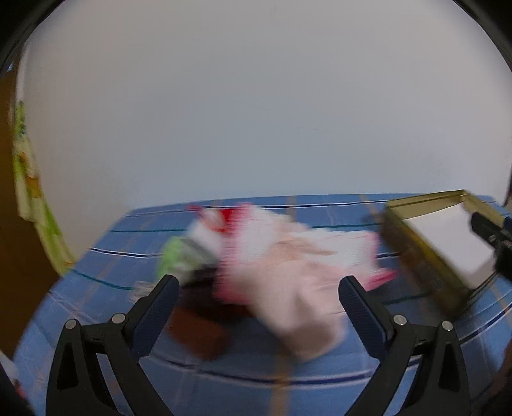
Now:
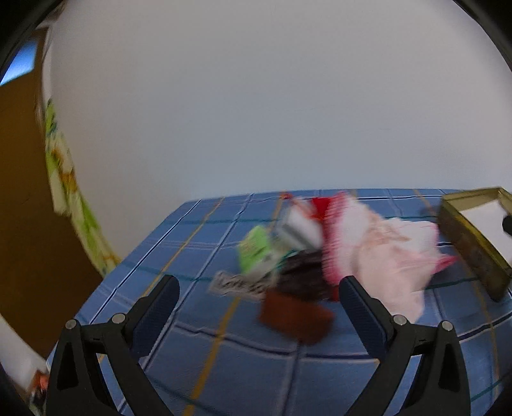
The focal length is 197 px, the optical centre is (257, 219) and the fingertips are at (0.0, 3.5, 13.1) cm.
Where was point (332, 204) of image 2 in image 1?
[233, 216]
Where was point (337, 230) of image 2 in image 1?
[233, 246]
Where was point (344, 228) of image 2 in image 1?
[242, 244]
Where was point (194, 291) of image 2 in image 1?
[115, 299]
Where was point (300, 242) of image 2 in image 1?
[201, 255]
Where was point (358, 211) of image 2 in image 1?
[264, 224]
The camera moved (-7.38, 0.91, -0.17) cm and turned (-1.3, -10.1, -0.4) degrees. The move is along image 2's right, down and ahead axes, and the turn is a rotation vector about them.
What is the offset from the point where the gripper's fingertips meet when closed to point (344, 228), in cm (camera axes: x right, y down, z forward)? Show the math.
Match in image 1: (242, 244)
Lens distortion: too large to triangulate
Depth by eye ≈ 19.5 cm
Right of the camera ≈ 9.2 cm
Down from the camera ≈ 1.0 cm
From the fingertips = (right, down, depth) - fingertips = (9.2, 1.0, 19.5) - (0.0, 3.5, 13.1) = (9.2, -2.5, 6.4) cm
Between the fingers? no
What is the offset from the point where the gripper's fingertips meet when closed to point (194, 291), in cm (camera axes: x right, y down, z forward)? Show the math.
Match in image 1: (115, 299)
Lens distortion: too large to triangulate
Depth by eye ≈ 25.1 cm
Right of the camera ≈ -8.7 cm
Down from the camera ≈ 10.0 cm
From the fingertips = (right, down, depth) - fingertips = (-8.7, 10.0, 25.1) - (0.0, 3.5, 13.1) = (-8.7, 6.5, 12.0) cm
Between the fingers? no
